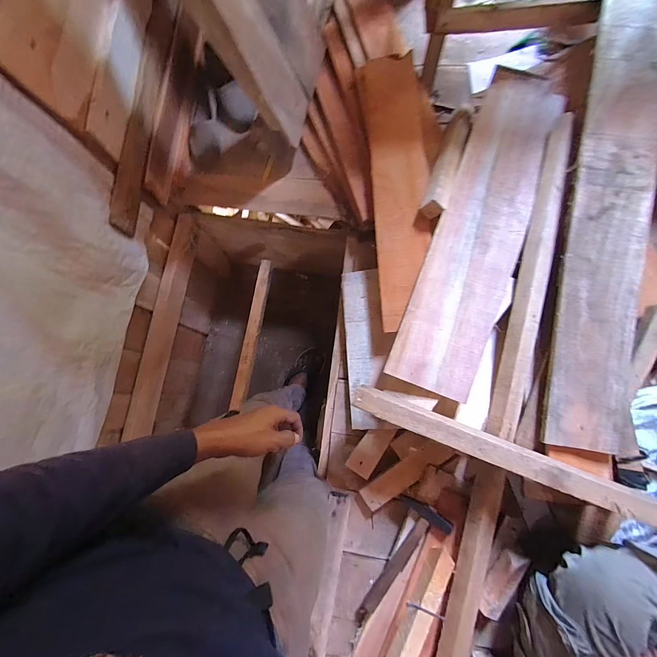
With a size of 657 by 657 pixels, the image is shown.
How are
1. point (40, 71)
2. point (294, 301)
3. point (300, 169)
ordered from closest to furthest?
1. point (40, 71)
2. point (300, 169)
3. point (294, 301)

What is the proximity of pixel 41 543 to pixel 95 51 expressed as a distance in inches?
31.55

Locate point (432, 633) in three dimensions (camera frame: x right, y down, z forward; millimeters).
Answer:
(219, 644, 676)

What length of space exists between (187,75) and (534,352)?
45.02 inches

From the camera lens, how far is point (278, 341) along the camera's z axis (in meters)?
1.30

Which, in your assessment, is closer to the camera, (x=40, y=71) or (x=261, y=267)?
(x=40, y=71)

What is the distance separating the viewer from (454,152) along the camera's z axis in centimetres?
72.0

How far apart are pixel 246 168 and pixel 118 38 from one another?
0.35 metres

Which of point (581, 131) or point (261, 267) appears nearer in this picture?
point (581, 131)

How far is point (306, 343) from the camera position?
1.26 metres

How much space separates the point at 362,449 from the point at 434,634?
39.1 cm

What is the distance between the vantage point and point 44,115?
535 mm

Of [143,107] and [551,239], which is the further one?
[143,107]

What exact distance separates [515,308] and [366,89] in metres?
0.63

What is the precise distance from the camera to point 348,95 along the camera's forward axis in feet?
2.70

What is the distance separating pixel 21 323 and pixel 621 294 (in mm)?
1120

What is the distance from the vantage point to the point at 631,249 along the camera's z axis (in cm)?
62.7

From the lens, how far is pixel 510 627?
639 mm

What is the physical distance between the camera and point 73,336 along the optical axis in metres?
0.69

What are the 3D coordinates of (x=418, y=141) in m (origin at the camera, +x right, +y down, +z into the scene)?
(0.207, -0.429, 0.735)

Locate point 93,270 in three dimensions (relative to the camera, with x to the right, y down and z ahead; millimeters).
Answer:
(-508, -125, 692)

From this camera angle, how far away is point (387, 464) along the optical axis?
744 millimetres

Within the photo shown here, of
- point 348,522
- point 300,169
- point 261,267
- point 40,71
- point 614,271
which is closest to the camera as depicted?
point 40,71
